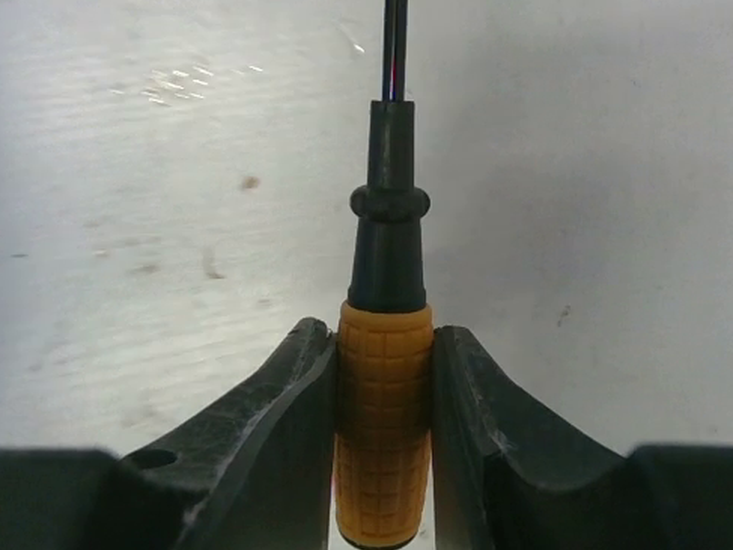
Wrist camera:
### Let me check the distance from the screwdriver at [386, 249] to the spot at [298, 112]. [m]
They're about 0.083 m apart.

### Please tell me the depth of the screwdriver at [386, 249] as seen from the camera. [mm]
Depth: 122 mm.

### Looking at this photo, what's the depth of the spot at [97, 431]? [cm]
Roughly 21.7 cm.

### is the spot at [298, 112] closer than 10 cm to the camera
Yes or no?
No

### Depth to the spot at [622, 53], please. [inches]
About 7.3 in.

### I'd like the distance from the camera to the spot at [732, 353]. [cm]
Roughly 20.9 cm from the viewpoint.

